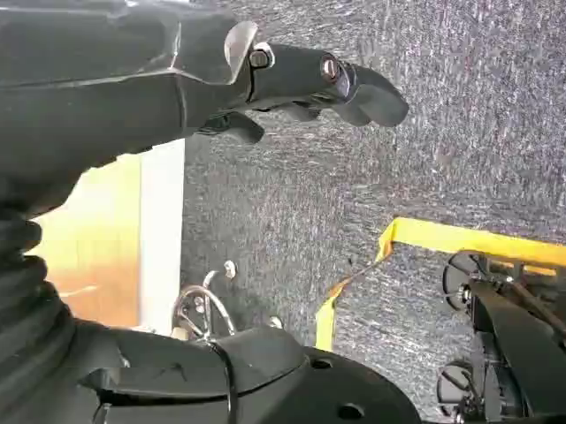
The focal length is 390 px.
Q1. How far into the scene is the point at [309, 268], counting from the camera, in centimetres? Number only.
A1. 77.9

Q2. the camera and the point at [278, 297] more than 50 centimeters apart?
A2. Yes

Q3. Using depth, how far is the point at [309, 268] from the point at [98, 283], in centimetres? Number only.
A3. 58.6

Q4. Depth estimate for the point at [546, 185], please. Answer in centimetres. Number only.
A4. 49.2

Q5. Can you tell how far the point at [98, 283] is from the camera, in centimetres? Number only.
A5. 101.5

Q6. How far off is the point at [116, 215] from whoever took this picture, in centimetres? Number only.
A6. 102.7

Q7. What depth would a depth sensor at the camera report for the point at [389, 345], in centimetres? Number only.
A7. 66.7

